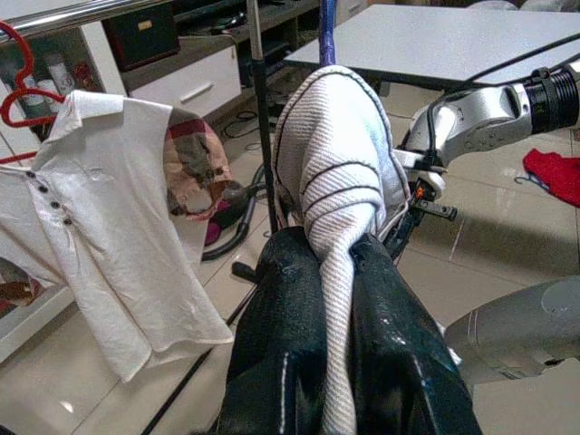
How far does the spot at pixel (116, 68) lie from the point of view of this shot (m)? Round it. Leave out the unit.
1.01
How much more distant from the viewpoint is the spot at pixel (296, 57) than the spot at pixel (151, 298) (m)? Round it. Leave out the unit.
0.22
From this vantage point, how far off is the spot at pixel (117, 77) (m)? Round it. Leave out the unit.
1.02
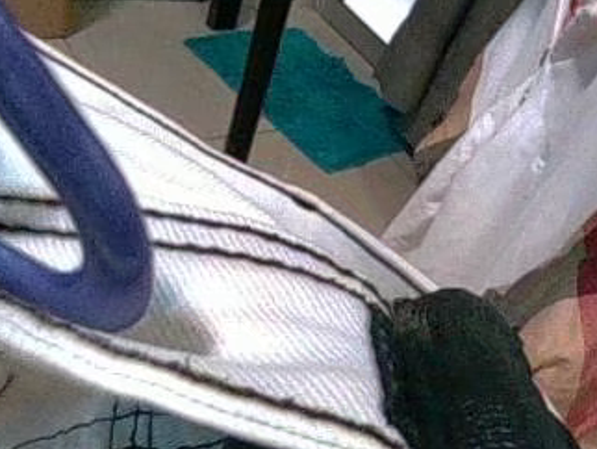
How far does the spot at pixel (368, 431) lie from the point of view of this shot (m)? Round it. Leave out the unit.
0.06
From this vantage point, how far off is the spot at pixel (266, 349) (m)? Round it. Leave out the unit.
0.07
